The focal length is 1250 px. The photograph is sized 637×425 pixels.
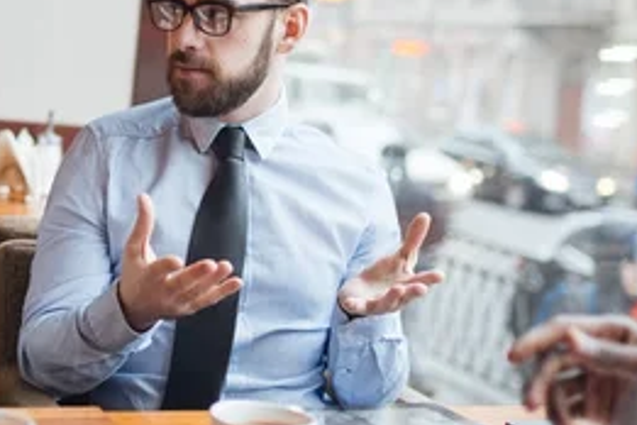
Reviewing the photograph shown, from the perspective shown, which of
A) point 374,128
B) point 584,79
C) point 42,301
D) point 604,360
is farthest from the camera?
point 374,128

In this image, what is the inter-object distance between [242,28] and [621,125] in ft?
3.73

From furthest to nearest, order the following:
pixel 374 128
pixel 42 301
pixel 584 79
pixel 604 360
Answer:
pixel 374 128, pixel 584 79, pixel 42 301, pixel 604 360

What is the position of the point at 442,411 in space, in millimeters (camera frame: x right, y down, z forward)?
(161, 259, 1646)

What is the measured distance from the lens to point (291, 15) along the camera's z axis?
7.10 feet

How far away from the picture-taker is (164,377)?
1904mm

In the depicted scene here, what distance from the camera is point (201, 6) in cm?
204

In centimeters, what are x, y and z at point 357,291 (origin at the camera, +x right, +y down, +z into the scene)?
(6, 11, 181)

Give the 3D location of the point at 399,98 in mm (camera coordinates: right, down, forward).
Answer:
(227, -323, 3553)

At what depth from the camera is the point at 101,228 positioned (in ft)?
6.35

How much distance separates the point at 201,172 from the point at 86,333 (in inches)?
15.3

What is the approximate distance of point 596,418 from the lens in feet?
4.11

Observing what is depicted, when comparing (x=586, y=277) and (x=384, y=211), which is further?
(x=586, y=277)

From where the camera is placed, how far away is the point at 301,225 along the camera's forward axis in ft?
6.67

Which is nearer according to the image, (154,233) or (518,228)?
(154,233)

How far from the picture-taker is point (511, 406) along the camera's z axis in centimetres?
178

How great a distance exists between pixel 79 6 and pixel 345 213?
1.85 metres

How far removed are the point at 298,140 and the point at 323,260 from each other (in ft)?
0.72

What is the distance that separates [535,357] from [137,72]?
8.69ft

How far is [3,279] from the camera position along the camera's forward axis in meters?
2.03

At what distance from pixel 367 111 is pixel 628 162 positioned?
38.3 inches

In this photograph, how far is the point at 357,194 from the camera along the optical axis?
2100 millimetres

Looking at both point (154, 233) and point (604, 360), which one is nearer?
point (604, 360)
